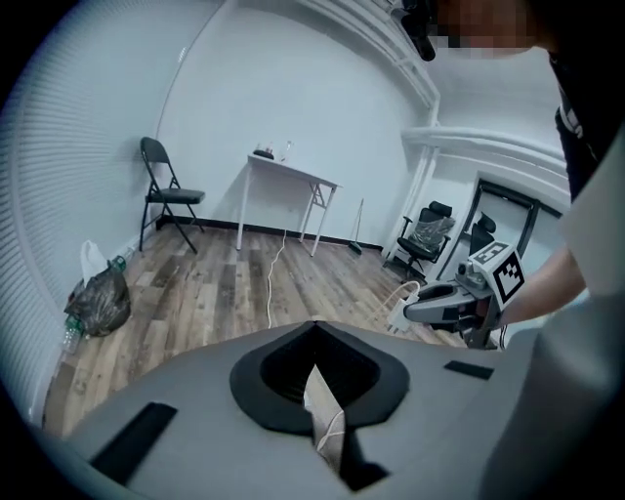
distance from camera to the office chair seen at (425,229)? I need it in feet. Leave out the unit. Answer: 6
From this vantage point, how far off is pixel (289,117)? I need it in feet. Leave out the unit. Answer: 4
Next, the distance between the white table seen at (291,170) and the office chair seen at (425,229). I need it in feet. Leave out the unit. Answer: 6
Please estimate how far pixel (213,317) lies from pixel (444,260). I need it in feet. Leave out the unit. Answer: 9
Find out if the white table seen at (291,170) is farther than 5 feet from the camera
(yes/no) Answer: No
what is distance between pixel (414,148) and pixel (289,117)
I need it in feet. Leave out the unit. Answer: 8
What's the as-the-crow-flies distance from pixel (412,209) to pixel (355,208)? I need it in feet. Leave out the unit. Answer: 3
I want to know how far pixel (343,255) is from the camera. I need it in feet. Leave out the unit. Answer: 6
